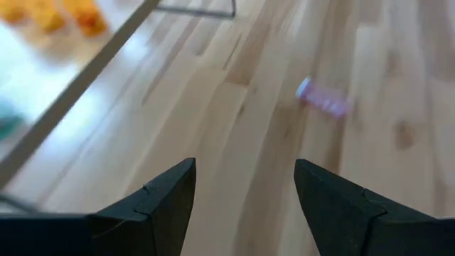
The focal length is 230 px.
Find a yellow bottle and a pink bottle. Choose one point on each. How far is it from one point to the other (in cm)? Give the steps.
Yellow bottle: pixel (89, 14), depth ≈ 17.2 cm
Pink bottle: pixel (324, 98), depth ≈ 30.2 cm
Difference across the image ≈ 23.5 cm
Depth difference = 30.2 - 17.2 = 13.0 cm
Distance = sqrt(difference across the image^2 + depth difference^2) = sqrt(23.5^2 + 13.0^2) = 26.9 cm
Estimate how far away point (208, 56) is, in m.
0.369
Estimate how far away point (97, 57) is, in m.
0.167
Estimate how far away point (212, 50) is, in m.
0.376
